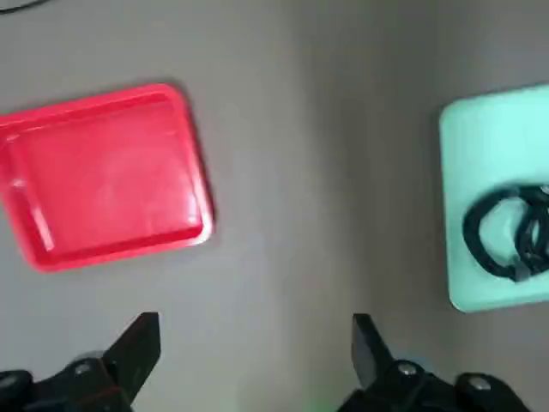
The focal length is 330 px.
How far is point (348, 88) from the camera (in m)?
0.53
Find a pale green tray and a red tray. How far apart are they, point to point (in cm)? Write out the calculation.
Pale green tray: at (494, 135), depth ≈ 55.1 cm
Red tray: at (104, 184), depth ≈ 56.4 cm
Difference across the image ≈ 66.2 cm
Depth difference = 56.4 - 55.1 = 1.3 cm
Total distance = sqrt(difference across the image^2 + depth difference^2) = sqrt(66.2^2 + 1.3^2) = 66.2 cm
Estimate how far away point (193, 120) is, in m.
0.54
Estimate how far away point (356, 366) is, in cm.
13.1
